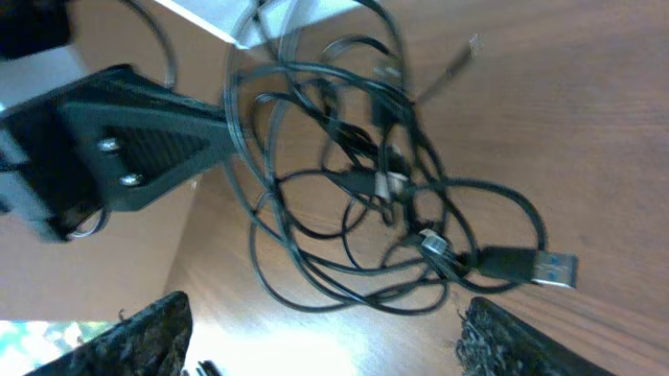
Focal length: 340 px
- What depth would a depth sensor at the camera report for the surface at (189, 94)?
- approx. 92.8 centimetres
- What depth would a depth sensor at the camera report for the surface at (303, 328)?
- approx. 50.5 centimetres
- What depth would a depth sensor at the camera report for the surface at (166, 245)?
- approx. 94.4 centimetres
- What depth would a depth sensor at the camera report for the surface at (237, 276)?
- approx. 68.2 centimetres
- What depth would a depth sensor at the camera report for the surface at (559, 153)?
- approx. 31.7 centimetres
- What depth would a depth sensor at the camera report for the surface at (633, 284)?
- approx. 25.6 centimetres
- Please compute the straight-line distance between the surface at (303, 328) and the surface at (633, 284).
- approx. 39.3 centimetres
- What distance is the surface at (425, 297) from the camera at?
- approx. 37.7 centimetres
